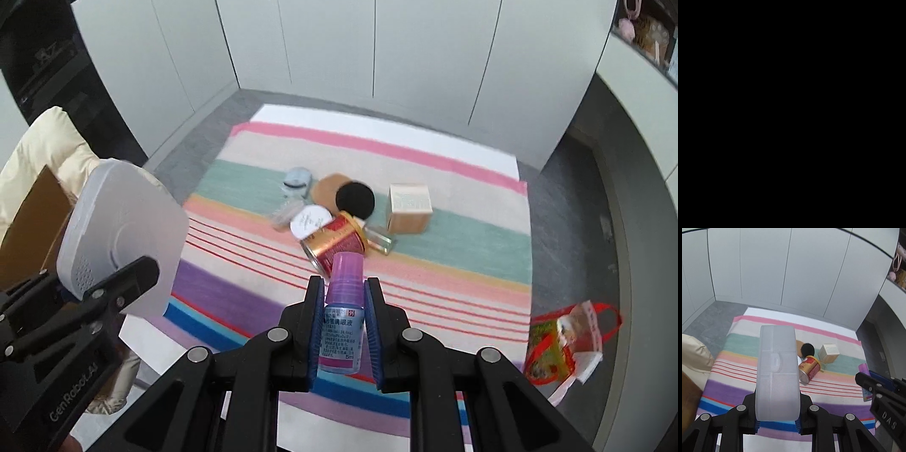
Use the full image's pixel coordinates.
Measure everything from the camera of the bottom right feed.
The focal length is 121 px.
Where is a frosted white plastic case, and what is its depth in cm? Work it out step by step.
Position in the image: (777, 371)
Endpoints: (757, 373), (798, 374)
Size in the image = sqrt((798 - 757)**2 + (374 - 373)**2) = 41 px
Physical size ~ 2.7 cm
Depth = focal length * physical size / size in the image = 121 * 2.7 / 41 = 8.0 cm
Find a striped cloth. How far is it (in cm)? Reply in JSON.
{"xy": [741, 379], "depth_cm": 32.7}
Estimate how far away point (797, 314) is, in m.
1.262
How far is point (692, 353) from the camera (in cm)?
31.6
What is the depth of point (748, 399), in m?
0.091
